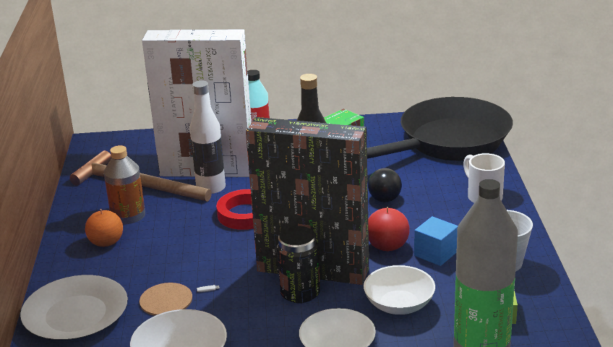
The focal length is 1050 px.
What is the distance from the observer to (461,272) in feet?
5.086

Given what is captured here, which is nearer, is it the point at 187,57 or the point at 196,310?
the point at 196,310

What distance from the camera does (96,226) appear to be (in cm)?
193.2

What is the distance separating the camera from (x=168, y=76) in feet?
6.806

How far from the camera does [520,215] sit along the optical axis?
1.851 meters

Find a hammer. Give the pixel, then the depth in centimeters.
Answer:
(147, 180), 213.8 centimeters

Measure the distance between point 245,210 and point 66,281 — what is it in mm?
390

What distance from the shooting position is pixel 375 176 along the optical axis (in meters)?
2.034

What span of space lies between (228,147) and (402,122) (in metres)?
0.389

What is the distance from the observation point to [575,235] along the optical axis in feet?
11.809

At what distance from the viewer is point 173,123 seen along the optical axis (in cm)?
212.6

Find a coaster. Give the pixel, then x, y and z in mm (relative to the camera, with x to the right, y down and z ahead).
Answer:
(165, 298), at (-243, 216, 1813)

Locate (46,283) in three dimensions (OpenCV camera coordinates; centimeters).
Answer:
(-46.5, 19.6, 187.5)

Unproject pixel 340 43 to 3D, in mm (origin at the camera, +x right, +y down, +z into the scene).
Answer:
(166, -639, 5157)

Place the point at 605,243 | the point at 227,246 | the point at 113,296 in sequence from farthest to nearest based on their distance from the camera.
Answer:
the point at 605,243 > the point at 227,246 > the point at 113,296

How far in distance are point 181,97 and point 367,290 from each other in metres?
0.594

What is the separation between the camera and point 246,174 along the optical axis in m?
2.171

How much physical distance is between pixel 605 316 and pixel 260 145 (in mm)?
1831

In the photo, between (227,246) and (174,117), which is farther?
(174,117)
